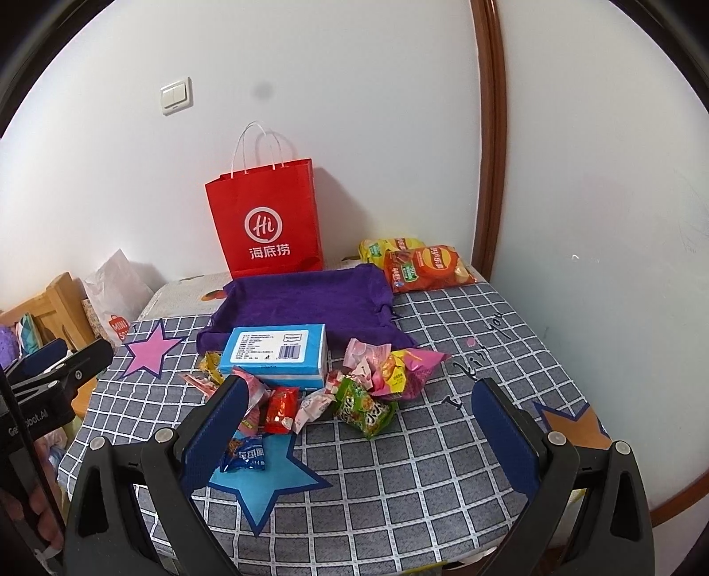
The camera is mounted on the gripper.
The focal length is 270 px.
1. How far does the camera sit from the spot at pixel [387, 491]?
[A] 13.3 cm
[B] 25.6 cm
B
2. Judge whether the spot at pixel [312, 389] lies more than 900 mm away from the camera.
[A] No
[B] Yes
A
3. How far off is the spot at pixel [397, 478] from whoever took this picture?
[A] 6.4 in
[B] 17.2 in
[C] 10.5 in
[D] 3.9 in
C
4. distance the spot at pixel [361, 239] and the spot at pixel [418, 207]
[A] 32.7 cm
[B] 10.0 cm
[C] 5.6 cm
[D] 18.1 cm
D
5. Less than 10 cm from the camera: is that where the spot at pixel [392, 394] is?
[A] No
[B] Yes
A
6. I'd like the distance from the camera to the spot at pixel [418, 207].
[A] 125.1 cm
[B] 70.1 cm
B
